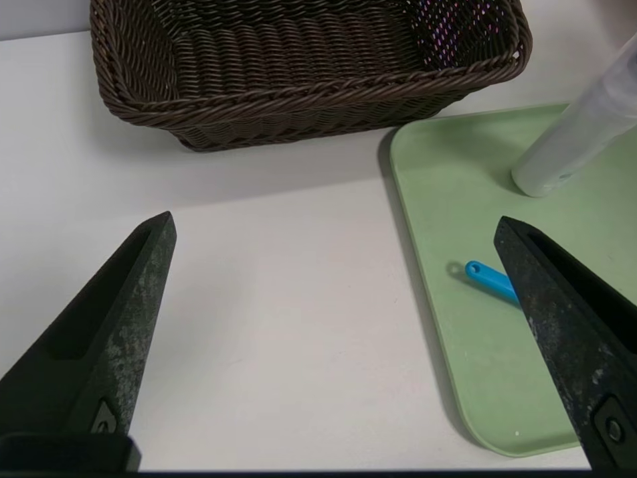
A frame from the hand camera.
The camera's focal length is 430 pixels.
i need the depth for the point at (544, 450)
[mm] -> 292 mm
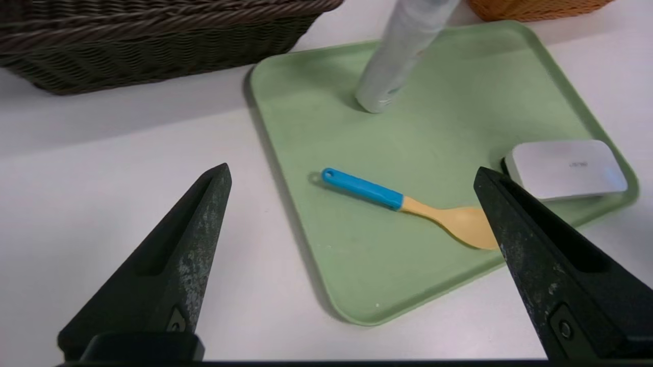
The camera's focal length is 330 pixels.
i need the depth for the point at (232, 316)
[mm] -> 248 mm
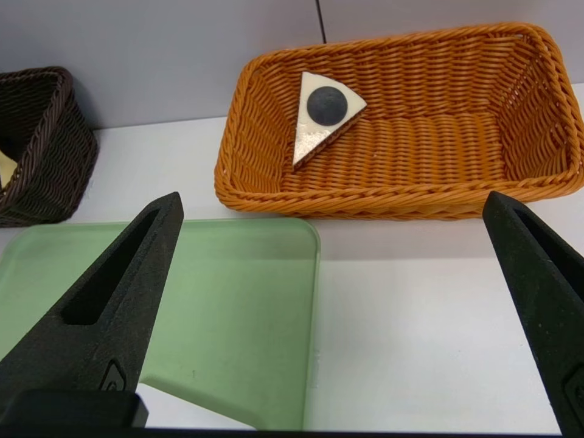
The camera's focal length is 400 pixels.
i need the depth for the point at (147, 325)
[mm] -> 91 mm
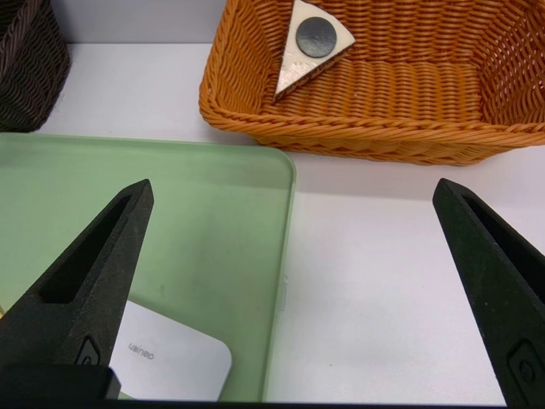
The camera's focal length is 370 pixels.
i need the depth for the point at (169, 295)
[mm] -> 327 mm
